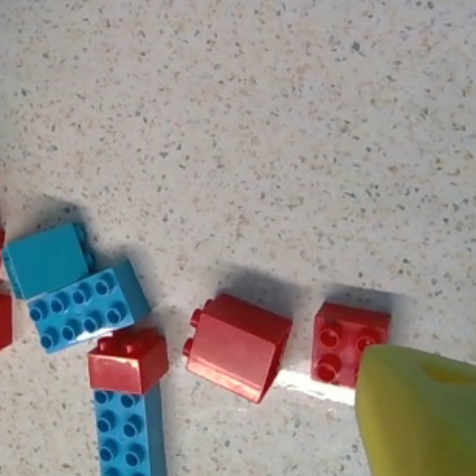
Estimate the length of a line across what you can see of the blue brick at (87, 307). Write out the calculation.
Real size ≈ 3.1 cm
Edges: (77, 282), (99, 335)
Apparent size = √((99 − 77)² + (335 − 282)²) = 57 px
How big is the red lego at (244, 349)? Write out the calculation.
Real size ≈ 4.1 cm
Edges: (196, 329), (279, 364)
Apparent size = √((279 − 196)² + (364 − 329)²) = 90 px
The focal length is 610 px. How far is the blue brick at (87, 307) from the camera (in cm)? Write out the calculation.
Depth = focal length × real size ÷ apparent size = 610 × 3.1 ÷ 57 = 33.2 cm
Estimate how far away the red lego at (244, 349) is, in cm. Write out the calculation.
Depth = focal length × real size ÷ apparent size = 610 × 4.1 ÷ 90 = 27.8 cm
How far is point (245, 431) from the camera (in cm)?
31.5
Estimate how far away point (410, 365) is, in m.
0.080
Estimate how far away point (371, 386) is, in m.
0.088
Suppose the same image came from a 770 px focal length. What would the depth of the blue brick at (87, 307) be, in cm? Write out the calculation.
Depth = focal length × real size ÷ apparent size = 770 × 3.1 ÷ 57 = 41.9 cm
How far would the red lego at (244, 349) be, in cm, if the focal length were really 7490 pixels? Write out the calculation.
Depth = focal length × real size ÷ apparent size = 7490 × 4.1 ÷ 90 = 341.2 cm
